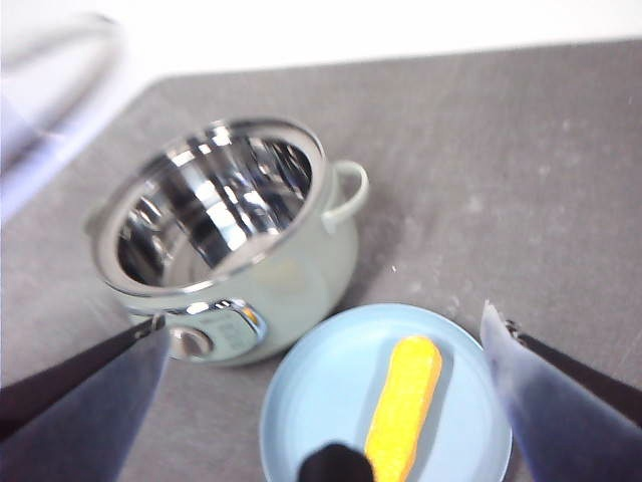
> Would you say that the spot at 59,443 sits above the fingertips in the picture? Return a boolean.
false
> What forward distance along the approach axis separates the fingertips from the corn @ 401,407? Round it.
6in
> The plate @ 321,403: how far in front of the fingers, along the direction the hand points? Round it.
8in
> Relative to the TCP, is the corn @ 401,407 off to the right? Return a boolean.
true
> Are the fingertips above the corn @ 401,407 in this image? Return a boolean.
true
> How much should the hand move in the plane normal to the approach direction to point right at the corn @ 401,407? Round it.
2in right / 7in down
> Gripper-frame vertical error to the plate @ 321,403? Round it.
8in down
